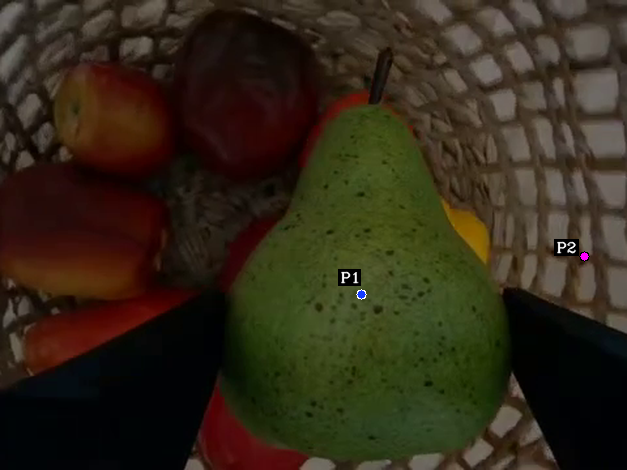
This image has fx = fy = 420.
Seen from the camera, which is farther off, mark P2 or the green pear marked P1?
Mark P2 is deeper.
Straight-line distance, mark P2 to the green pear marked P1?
Best guess: 20 cm.
